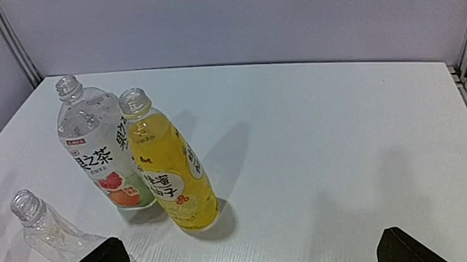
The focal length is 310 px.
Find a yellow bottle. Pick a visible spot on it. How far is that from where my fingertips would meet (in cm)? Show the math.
Where the fingertips would meet: pixel (244, 250), depth ≈ 9.4 cm
Yellow bottle: pixel (170, 168), depth ≈ 30.5 cm
Ahead = object depth − fingertip depth = 30.5 − 9.4 = 21.1 cm
Right of the fingertips ≈ -7.2 cm
Down from the fingertips ≈ 2.2 cm
Straight-line distance = √(ahead² + right² + down²) = √(21.1² + (-7.2)² + 2.2²) = 22.4 cm
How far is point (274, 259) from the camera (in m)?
0.339
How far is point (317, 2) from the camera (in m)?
0.520
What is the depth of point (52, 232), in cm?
23.7
